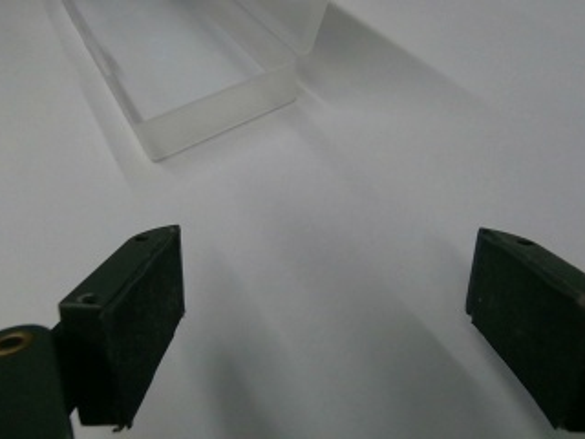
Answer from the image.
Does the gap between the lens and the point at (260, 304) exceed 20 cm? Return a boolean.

False

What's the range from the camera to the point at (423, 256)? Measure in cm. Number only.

12.6

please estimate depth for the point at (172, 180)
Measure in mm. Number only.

151

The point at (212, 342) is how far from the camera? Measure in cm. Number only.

11.4

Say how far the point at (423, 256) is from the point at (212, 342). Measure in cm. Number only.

7.0

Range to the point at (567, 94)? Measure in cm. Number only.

16.7

